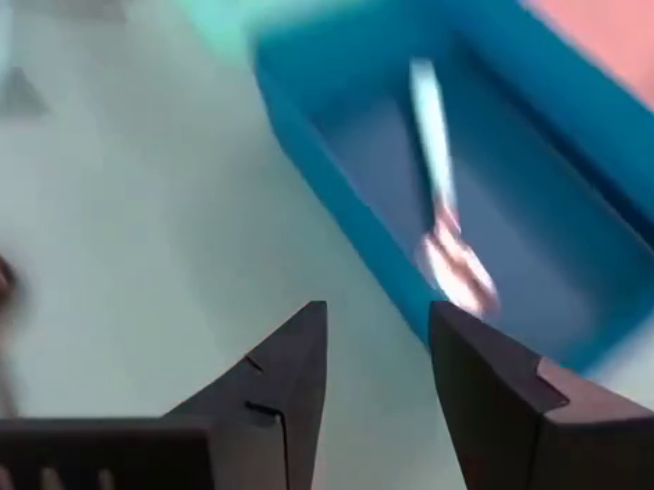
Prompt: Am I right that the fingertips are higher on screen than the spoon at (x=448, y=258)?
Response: no

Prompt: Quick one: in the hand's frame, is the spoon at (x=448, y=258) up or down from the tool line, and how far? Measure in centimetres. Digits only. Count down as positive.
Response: +4.3

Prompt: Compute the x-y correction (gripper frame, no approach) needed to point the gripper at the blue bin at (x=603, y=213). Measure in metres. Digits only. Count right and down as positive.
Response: (+0.166, +0.027)

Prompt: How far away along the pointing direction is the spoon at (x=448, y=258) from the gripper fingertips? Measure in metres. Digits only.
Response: 0.162

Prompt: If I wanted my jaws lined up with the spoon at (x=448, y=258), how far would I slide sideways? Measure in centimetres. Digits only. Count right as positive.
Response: +5.2

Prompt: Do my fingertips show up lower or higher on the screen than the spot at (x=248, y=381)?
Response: higher

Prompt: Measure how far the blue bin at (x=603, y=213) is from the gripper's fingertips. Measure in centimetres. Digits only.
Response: 26.6

